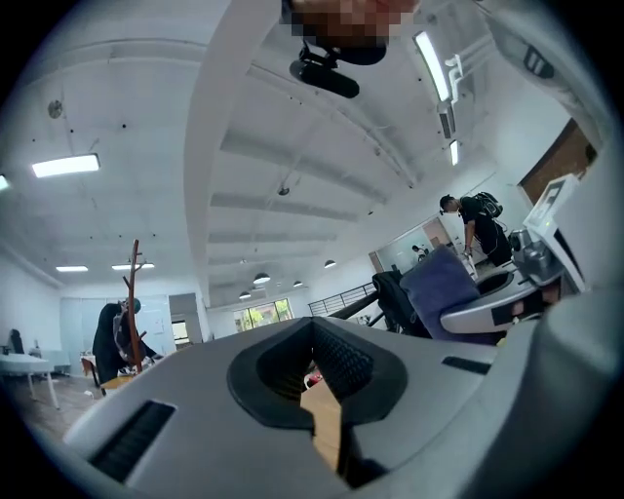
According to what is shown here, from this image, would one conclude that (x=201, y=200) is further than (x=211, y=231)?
No

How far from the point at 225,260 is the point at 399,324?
5.216 m

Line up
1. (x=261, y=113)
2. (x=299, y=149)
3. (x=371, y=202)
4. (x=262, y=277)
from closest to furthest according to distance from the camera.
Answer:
(x=261, y=113) < (x=299, y=149) < (x=262, y=277) < (x=371, y=202)

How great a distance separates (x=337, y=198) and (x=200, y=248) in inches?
148.81

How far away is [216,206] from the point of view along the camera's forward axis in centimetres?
284.0

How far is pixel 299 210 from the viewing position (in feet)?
13.699

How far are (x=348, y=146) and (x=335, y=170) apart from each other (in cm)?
67.1

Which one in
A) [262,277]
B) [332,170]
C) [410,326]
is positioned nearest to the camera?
[410,326]

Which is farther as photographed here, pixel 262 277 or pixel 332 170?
pixel 262 277

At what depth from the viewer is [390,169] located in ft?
11.842

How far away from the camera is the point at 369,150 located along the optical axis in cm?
283.5

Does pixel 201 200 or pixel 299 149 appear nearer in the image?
pixel 201 200

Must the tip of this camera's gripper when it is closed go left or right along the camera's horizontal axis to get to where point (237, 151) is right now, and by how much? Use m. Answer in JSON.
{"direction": "left", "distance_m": 1.200}

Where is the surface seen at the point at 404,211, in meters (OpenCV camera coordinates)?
(3.402, -1.262, 4.769)

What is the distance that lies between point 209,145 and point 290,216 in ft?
11.802

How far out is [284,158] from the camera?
99.43 inches

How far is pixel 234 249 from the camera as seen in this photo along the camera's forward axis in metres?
4.504

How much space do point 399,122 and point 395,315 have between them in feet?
11.214

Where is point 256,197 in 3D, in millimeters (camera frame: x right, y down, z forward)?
(-1262, -1159, 3254)

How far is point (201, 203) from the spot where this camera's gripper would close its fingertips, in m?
1.463

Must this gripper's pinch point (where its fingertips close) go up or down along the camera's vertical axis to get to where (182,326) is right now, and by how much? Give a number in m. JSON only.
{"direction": "down", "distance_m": 2.499}

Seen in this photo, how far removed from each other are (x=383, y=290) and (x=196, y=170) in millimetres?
1793

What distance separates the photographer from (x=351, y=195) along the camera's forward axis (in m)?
4.361

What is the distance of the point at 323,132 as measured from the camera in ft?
7.264

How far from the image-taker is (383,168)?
352.0 cm

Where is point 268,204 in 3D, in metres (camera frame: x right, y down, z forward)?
(-1.055, -1.066, 3.543)

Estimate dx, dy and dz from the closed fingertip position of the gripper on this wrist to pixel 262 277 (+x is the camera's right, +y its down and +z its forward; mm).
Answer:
(-1427, 860, 4087)
